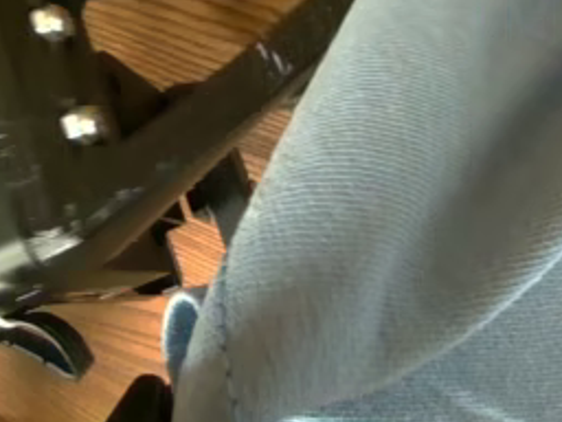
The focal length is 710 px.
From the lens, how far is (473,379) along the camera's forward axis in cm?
21.2

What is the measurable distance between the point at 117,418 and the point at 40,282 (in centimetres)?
5.7

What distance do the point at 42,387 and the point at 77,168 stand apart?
1.223 ft

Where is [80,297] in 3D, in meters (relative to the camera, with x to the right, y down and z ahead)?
(-0.048, 0.021, 0.168)

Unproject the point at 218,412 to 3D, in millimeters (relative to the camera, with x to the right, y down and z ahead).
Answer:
(-7, 22, 81)

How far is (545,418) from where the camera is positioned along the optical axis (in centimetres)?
21.6

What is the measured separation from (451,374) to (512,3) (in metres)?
0.10

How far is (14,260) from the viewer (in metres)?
0.12

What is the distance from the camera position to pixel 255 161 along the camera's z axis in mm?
302

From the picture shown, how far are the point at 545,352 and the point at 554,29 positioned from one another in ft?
0.30

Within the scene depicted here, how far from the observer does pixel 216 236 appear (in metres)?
0.33

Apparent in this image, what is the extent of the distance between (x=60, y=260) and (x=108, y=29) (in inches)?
8.38

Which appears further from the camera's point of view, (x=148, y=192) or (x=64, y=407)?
(x=64, y=407)

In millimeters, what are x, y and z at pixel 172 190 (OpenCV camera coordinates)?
(-20, -4, 127)

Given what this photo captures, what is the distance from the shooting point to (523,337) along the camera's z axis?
0.21 metres

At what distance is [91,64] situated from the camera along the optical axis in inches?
5.08

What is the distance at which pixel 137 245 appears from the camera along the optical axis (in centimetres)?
16.9

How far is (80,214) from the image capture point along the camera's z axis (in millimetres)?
119

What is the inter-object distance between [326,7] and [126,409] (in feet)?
0.27
